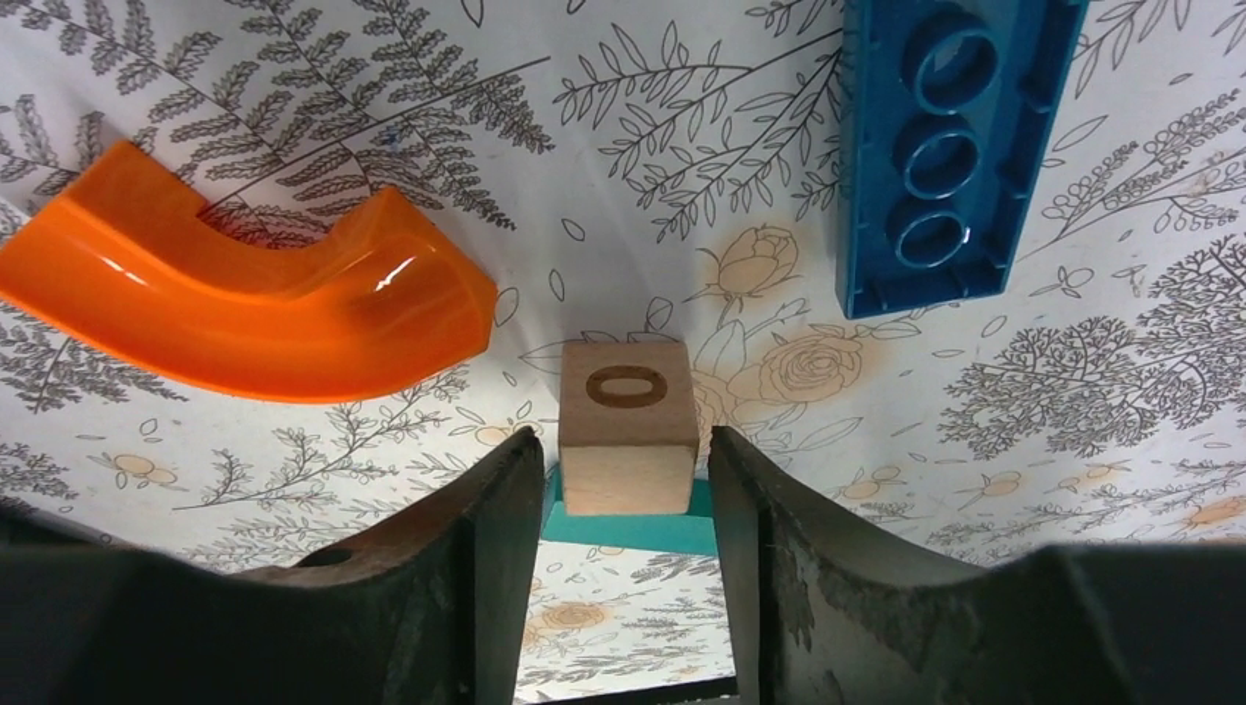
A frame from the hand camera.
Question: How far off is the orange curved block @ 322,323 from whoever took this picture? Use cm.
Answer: The distance from the camera to the orange curved block @ 322,323 is 12.9cm.

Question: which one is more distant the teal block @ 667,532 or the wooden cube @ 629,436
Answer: In this photo, of the teal block @ 667,532 and the wooden cube @ 629,436, the more distant one is the teal block.

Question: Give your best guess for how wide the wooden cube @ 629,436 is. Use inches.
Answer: The span of the wooden cube @ 629,436 from edge to edge is 1.2in.

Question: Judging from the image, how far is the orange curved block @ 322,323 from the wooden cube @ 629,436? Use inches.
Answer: The estimated distance from the wooden cube @ 629,436 to the orange curved block @ 322,323 is 2.6in.

